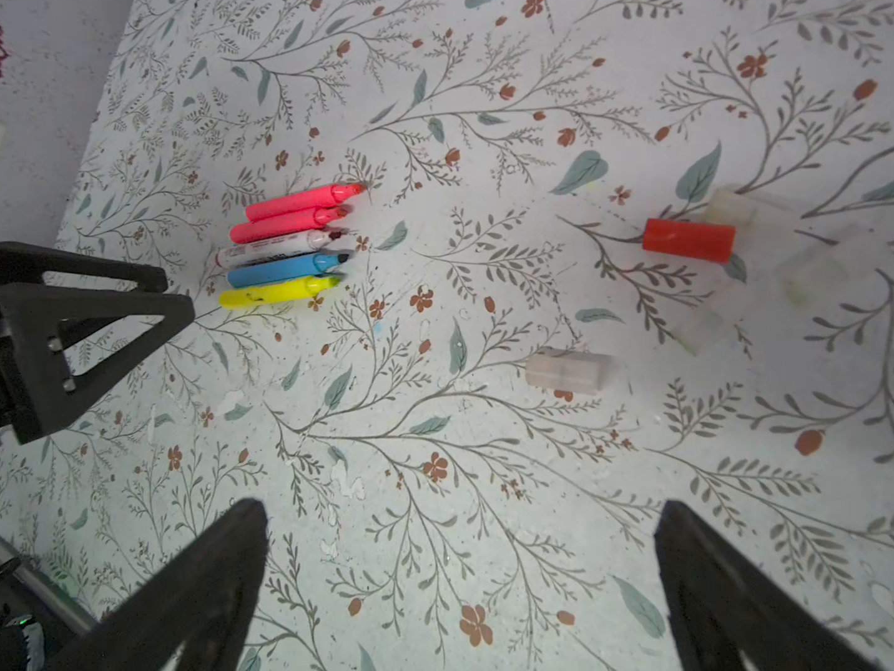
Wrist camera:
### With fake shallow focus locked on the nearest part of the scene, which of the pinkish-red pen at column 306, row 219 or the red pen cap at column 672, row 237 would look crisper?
The red pen cap

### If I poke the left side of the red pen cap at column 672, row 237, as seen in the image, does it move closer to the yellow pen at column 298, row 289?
No

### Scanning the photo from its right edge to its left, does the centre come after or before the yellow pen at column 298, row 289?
Before

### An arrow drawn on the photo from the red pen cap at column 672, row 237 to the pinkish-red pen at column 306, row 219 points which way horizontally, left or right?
Left

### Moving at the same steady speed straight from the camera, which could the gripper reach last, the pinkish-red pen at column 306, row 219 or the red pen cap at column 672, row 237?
The pinkish-red pen

